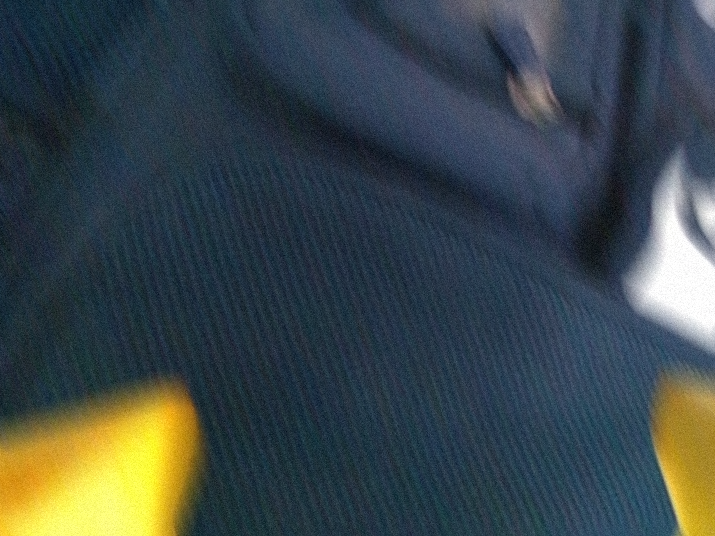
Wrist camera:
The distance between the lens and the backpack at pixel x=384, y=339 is 12cm.
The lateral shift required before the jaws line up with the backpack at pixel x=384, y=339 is 1cm left.
